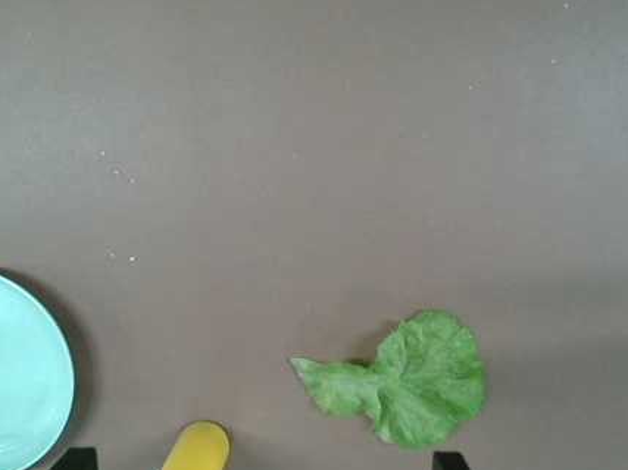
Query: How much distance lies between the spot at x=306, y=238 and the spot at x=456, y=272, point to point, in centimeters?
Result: about 13.6 cm
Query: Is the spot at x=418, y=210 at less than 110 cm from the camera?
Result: yep
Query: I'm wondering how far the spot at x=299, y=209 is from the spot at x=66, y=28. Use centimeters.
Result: about 25.2 cm
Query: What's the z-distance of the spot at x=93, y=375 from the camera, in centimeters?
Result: about 51.6 cm
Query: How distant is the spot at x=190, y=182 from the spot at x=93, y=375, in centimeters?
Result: about 20.0 cm
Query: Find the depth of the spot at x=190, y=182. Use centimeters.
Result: about 49.9 cm
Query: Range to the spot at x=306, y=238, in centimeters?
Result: about 50.2 cm
